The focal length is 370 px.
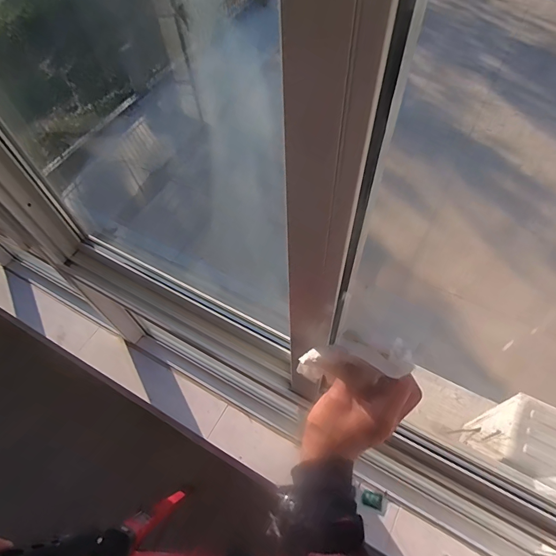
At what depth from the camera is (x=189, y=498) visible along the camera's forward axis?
5.853ft

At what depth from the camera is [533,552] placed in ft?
3.22

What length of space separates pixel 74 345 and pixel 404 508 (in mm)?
1291

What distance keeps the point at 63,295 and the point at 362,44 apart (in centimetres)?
174.4

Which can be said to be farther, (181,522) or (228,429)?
(181,522)

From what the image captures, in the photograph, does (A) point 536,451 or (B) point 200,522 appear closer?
(A) point 536,451

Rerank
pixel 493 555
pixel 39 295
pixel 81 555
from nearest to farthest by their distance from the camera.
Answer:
pixel 81 555 → pixel 493 555 → pixel 39 295

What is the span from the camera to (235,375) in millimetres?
1339

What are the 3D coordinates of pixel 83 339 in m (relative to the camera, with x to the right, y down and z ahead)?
(-0.778, 0.248, 1.448)

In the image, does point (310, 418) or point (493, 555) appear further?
point (493, 555)

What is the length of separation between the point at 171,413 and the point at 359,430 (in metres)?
1.12

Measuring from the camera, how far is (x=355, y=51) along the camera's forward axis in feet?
0.58

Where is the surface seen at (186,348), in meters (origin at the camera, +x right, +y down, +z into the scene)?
(-0.342, 0.265, 1.348)

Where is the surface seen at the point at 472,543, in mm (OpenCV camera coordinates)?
(541, 746, 1028)

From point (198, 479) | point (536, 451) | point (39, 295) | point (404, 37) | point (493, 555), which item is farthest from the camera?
point (198, 479)

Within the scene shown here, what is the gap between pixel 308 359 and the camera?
0.42m

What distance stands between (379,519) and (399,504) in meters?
0.07

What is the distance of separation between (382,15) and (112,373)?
5.022ft

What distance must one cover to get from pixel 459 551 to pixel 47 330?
64.60 inches

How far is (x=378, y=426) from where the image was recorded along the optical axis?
360 millimetres

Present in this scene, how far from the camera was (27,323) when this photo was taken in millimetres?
1558

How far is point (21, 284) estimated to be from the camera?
168.4 cm

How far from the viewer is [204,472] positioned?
1.81 metres
